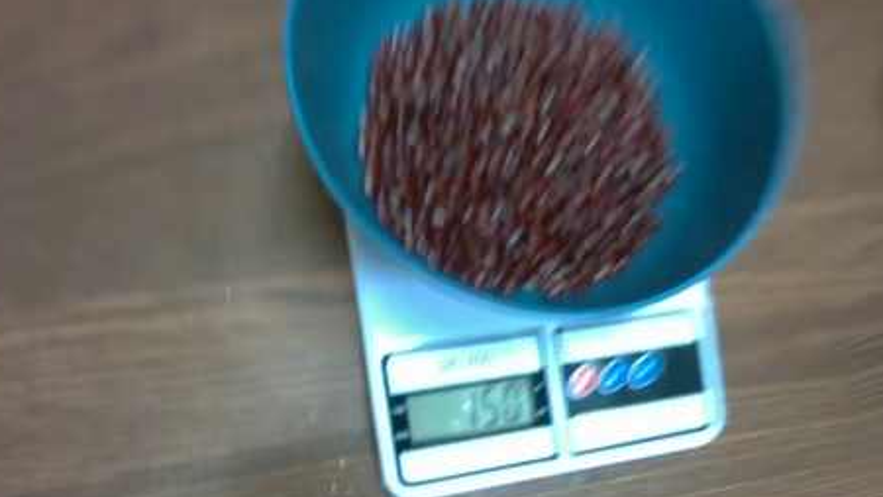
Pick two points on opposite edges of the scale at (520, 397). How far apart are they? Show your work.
Physical size ≈ 15.7 cm
Edges: (367, 365), (715, 319)
Apparent size = √((715 - 367)² + (365 - 319)²) = 351 px
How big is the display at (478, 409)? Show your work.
Physical size ≈ 5.3 cm
Edges: (408, 421), (532, 400)
Apparent size = √((532 - 408)² + (421 - 400)²) = 126 px
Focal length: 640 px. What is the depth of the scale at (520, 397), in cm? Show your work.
Depth = focal length · physical size / apparent size = 640 · 15.7 / 351 = 28.6 cm
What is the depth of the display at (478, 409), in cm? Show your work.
Depth = focal length · physical size / apparent size = 640 · 5.3 / 126 = 26.9 cm
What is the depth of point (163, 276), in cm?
26.9
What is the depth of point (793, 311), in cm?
32.3
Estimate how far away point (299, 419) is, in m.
0.27
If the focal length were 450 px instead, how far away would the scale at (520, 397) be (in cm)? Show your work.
Depth = focal length · physical size / apparent size = 450 · 15.7 / 351 = 20.1 cm
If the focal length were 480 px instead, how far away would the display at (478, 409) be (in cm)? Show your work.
Depth = focal length · physical size / apparent size = 480 · 5.3 / 126 = 20.2 cm
